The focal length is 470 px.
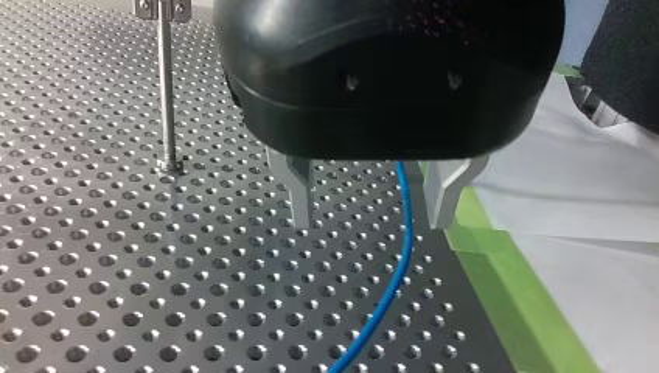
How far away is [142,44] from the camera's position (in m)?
0.511

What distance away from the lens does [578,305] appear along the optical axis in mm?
298

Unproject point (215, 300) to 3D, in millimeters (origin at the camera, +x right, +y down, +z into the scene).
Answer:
(-63, 53, 251)

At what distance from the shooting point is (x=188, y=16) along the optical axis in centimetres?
28.1

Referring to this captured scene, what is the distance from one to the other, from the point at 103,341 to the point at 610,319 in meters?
0.288

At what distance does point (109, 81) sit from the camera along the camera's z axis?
432mm

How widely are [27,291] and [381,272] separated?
0.190 metres

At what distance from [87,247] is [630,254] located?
14.61 inches

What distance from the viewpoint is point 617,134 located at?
2.022ft

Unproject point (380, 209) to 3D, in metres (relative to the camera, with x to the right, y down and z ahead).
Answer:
(0.033, 0.006, 0.343)

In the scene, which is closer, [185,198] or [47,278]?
[47,278]

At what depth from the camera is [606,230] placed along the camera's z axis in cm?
37.8

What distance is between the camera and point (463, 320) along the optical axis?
0.270 m

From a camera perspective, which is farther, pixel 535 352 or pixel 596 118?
pixel 596 118

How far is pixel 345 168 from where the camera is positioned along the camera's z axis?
1.243ft

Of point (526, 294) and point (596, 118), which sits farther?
point (596, 118)

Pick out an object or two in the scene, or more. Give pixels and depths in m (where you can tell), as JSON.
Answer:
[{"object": "perforated table", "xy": [117, 257], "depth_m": 0.264}, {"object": "blue cable", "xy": [409, 235]}]

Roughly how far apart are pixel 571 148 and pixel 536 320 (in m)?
0.319
